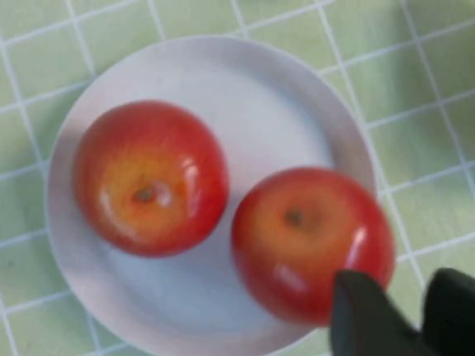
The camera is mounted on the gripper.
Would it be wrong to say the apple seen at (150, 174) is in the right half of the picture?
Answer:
Yes.
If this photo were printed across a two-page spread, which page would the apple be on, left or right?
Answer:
Left.
